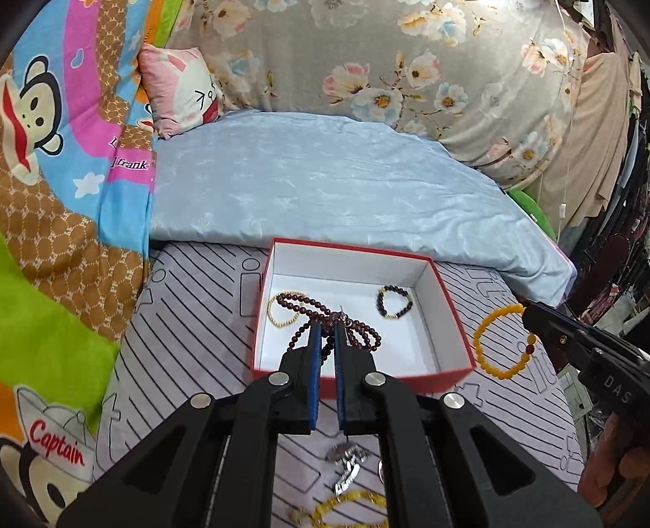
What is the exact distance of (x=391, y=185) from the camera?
0.603 metres

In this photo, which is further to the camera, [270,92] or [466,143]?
[466,143]

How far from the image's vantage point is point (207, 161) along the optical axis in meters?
0.513

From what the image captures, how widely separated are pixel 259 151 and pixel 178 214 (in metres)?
0.329

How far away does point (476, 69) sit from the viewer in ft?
2.366

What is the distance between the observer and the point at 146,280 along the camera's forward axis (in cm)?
32.1

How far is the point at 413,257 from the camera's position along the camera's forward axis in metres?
0.351

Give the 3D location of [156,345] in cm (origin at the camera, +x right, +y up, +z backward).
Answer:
(-19.5, -9.4, -23.7)

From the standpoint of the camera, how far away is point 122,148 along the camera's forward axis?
384mm

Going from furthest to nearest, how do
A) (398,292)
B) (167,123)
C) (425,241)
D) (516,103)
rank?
(516,103) > (167,123) > (425,241) > (398,292)

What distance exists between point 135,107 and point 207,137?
25.7 centimetres

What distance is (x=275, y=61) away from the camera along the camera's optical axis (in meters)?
0.748

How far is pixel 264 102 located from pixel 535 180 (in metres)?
1.367

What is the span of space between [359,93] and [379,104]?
0.105 m

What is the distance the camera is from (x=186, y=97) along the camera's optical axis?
0.598 metres

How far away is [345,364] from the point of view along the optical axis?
0.270 feet

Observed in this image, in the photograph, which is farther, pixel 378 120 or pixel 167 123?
pixel 378 120

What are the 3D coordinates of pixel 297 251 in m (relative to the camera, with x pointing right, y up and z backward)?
(-0.036, 0.016, -0.337)

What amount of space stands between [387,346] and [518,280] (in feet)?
1.445

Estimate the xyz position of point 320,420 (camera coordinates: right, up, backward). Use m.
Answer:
(-0.005, -0.158, -0.224)

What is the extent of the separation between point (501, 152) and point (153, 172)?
1.374 metres

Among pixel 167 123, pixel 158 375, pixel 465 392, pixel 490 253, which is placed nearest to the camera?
pixel 158 375

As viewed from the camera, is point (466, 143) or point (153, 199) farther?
point (466, 143)
